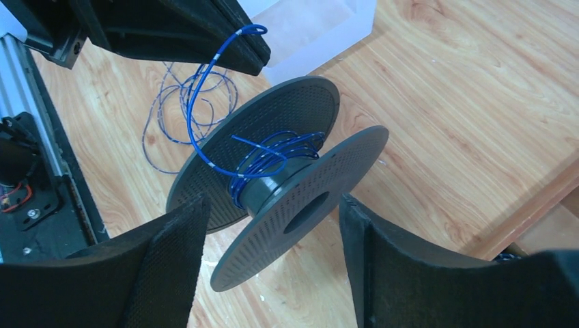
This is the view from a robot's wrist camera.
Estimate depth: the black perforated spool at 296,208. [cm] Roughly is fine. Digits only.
21

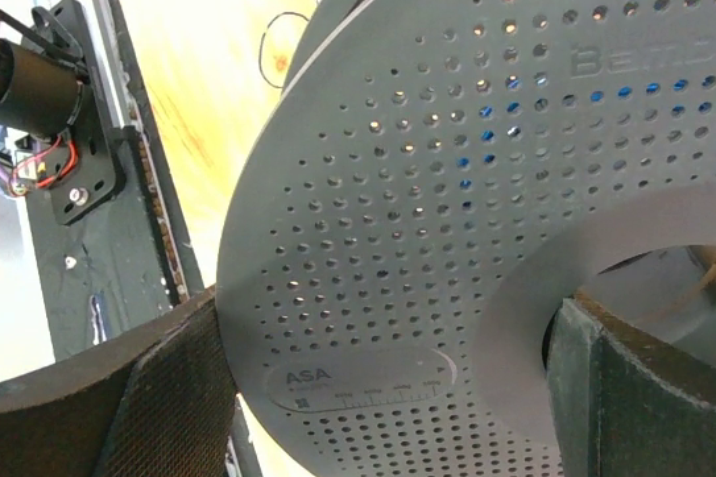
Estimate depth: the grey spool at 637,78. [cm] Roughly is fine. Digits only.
9

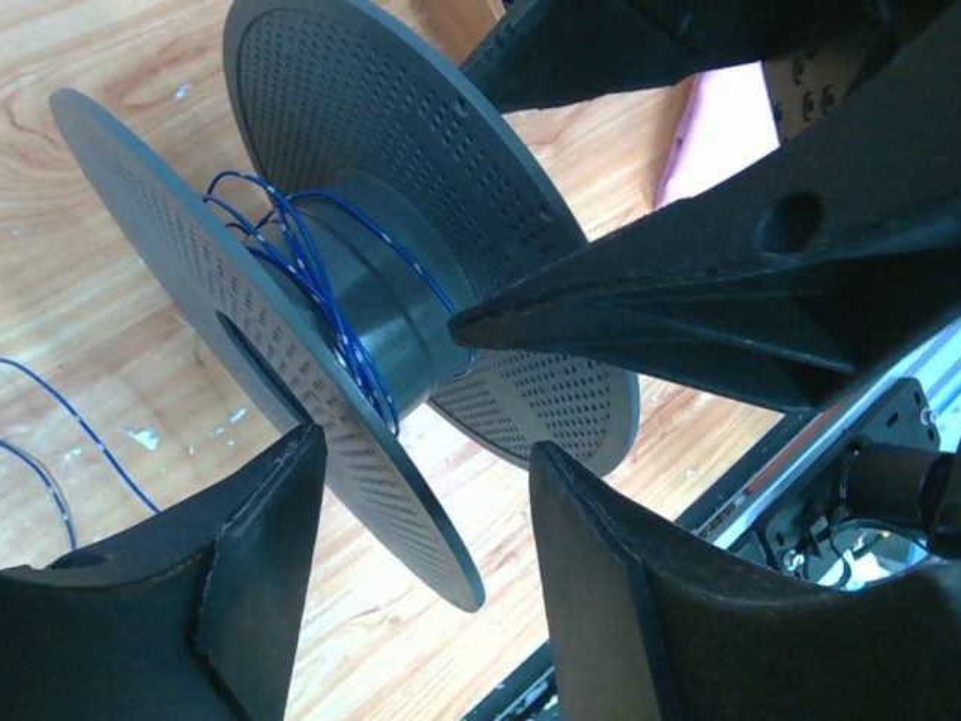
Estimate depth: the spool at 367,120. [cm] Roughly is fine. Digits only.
17

